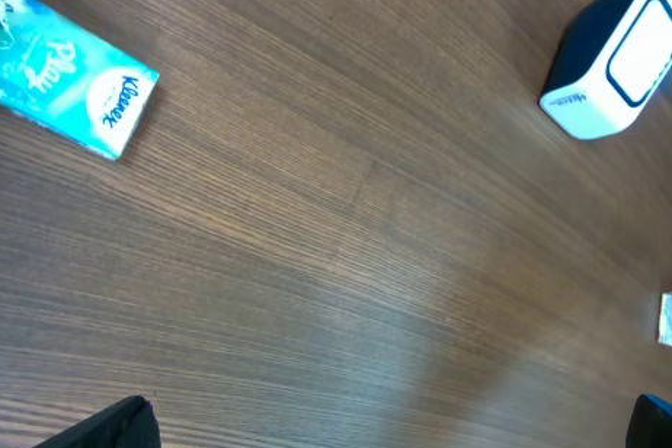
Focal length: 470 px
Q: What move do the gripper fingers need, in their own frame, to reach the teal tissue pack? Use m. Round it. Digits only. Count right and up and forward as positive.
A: -0.17, +0.06, +0.17
